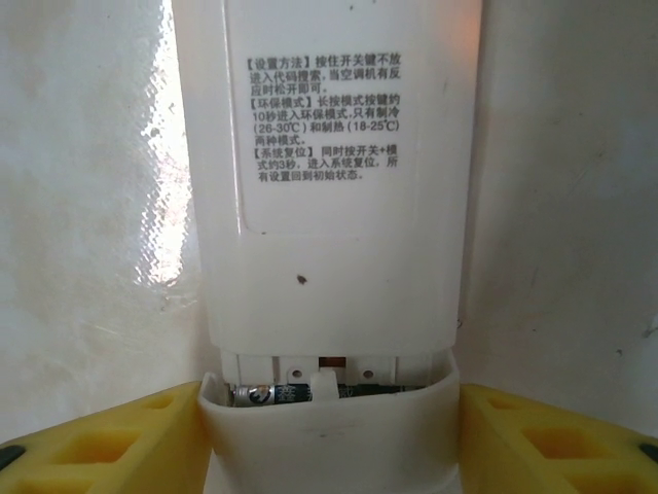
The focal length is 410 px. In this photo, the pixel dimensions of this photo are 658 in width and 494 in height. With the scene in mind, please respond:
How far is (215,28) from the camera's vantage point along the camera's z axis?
0.067 m

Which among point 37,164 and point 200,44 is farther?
point 37,164

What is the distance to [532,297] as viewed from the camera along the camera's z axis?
9.8cm

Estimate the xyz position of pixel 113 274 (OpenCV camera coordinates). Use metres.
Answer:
(-0.053, 0.006, 0.099)

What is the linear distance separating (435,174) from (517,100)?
30 mm

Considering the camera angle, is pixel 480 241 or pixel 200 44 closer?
pixel 200 44

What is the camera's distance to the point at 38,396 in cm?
10.9

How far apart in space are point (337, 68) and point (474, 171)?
0.131 feet

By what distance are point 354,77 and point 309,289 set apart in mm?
39

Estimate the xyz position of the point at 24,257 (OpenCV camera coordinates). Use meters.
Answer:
(-0.075, 0.002, 0.098)

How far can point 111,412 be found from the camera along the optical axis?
2.97 inches

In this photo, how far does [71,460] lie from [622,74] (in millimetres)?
127

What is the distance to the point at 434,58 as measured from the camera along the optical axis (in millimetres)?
67

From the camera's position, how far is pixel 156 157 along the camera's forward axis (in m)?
0.090

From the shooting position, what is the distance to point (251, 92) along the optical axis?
0.069 metres

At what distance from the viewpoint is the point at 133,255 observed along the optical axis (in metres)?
0.097

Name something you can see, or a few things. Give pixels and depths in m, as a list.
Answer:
- remote [329,206]: 0.074 m
